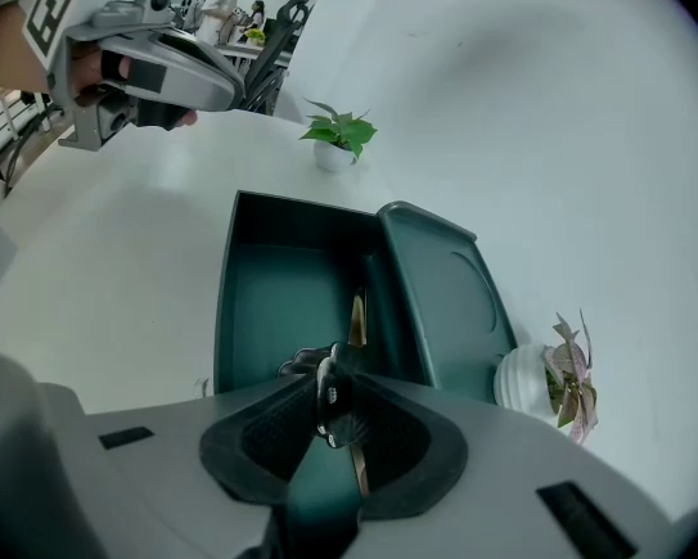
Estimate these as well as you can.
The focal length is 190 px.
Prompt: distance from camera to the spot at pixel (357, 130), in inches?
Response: 9.0 in

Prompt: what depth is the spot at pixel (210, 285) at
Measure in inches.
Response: 5.2 in

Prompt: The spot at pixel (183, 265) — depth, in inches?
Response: 5.0 in

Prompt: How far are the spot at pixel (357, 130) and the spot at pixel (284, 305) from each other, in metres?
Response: 0.249 m

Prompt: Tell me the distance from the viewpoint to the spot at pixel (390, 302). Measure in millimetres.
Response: 147 mm

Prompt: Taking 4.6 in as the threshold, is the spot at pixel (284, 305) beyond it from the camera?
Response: yes

